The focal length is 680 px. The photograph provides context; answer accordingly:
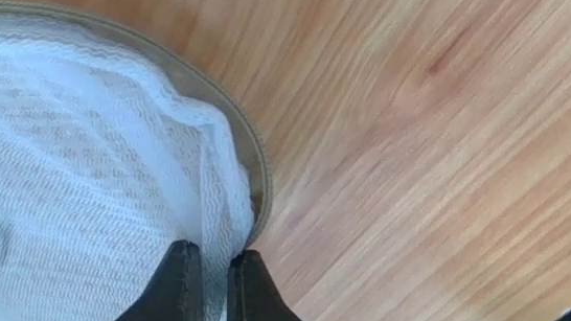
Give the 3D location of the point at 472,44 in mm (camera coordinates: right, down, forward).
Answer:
(37, -23, 139)

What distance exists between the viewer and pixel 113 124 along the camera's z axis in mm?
144

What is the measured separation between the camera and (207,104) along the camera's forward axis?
14.1 cm

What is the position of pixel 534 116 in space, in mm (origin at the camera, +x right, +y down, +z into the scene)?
(52, -9, 147)

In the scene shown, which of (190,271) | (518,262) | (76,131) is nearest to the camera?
(190,271)

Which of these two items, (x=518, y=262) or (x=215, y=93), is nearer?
(x=215, y=93)

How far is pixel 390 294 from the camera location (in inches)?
7.04

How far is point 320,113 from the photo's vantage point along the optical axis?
14.9 centimetres

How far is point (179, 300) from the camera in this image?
106mm

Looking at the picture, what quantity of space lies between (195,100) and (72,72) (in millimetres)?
26

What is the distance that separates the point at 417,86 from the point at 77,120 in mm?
73

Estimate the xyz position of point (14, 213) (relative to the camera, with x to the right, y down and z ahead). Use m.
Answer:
(-0.066, 0.013, 0.159)

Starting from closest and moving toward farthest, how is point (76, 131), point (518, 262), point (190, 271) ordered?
point (190, 271), point (76, 131), point (518, 262)

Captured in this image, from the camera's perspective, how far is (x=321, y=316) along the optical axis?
185 millimetres

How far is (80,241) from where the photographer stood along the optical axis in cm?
16.2

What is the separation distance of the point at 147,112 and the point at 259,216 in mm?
40

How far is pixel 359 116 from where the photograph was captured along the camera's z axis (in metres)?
0.15

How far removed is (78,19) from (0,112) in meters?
0.03

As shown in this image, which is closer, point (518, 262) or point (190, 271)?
point (190, 271)

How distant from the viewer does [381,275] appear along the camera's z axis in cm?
17.5

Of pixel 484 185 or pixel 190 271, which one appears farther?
pixel 484 185

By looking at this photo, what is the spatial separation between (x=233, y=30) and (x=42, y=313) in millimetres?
95

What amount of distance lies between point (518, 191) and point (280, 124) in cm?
5.6
